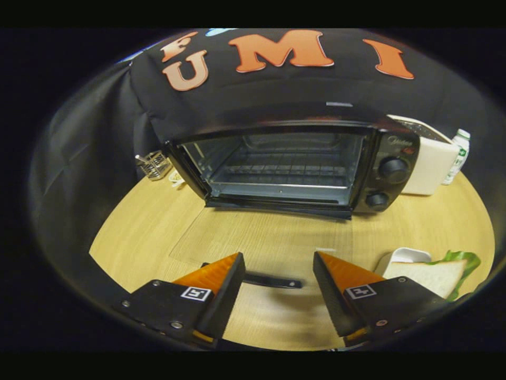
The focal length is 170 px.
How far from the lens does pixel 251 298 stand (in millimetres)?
225

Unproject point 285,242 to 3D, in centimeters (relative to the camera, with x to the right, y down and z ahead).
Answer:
(5.6, 10.5, 28.4)

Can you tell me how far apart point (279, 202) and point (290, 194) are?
0.03 m

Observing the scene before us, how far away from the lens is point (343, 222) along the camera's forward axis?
10.68 inches

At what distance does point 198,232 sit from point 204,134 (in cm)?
24.1

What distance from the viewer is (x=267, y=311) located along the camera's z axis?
0.20 metres

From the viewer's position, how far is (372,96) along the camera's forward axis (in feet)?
1.36

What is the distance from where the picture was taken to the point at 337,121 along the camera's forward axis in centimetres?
15.7

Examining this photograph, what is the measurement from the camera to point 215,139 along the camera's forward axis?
9.81 inches

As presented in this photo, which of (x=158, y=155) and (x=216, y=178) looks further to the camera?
(x=158, y=155)

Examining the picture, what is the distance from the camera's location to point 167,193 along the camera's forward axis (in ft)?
1.70

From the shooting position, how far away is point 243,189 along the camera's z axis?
1.185ft

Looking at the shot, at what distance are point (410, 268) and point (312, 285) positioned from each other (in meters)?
0.16

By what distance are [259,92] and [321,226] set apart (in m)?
0.62

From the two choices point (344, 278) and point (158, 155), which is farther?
point (158, 155)

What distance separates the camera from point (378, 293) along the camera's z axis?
0.177 feet

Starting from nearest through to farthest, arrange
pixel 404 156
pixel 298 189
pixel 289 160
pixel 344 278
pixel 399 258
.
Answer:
pixel 344 278 → pixel 404 156 → pixel 399 258 → pixel 298 189 → pixel 289 160

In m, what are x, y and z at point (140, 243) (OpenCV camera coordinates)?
(-0.333, 0.167, 0.397)

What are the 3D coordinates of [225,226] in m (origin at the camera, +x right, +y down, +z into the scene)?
(-0.059, 0.087, 0.352)

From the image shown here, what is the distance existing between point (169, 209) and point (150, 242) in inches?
4.85

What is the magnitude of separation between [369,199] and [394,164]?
0.08 meters

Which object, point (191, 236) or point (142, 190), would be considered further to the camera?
point (142, 190)

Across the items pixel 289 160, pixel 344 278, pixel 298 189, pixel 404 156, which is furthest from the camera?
pixel 289 160
